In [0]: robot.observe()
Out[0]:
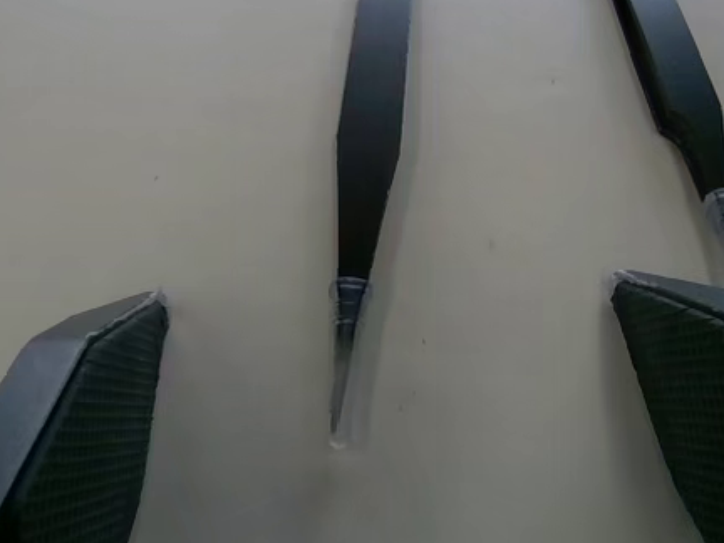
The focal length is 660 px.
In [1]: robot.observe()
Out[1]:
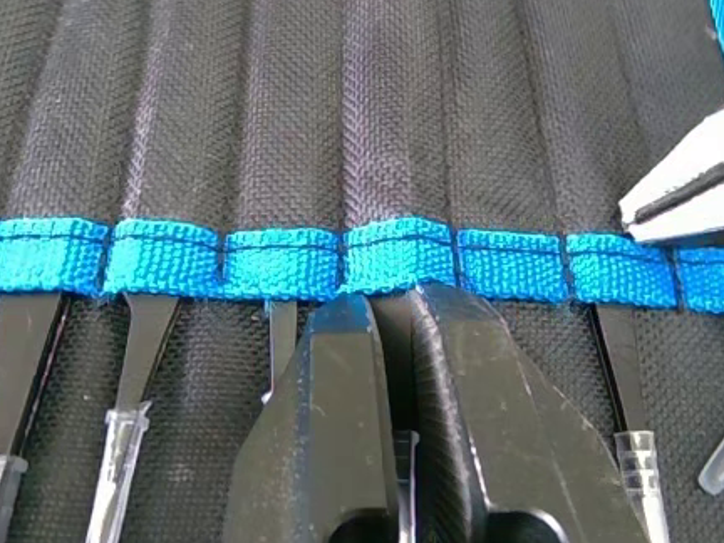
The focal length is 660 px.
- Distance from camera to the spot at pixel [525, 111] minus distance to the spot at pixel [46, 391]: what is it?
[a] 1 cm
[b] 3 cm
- b
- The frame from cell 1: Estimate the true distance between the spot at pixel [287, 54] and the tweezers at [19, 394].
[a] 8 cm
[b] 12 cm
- a
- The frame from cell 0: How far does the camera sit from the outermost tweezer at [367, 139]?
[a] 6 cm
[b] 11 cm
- b
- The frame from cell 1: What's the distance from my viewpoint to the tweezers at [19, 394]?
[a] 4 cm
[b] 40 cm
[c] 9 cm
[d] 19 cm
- c
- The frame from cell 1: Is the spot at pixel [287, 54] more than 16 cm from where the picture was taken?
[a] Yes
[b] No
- b
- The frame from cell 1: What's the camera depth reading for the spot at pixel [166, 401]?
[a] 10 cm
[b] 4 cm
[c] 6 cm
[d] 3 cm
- a
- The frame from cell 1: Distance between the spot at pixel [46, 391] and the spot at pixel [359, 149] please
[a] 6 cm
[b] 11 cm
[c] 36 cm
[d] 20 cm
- a
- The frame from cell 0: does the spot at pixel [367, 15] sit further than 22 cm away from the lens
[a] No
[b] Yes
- a
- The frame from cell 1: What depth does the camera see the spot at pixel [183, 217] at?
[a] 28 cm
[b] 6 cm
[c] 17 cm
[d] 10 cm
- d
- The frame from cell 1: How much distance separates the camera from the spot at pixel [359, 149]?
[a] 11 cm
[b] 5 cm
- a
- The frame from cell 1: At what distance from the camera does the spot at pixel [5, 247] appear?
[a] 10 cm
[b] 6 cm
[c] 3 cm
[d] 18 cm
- a
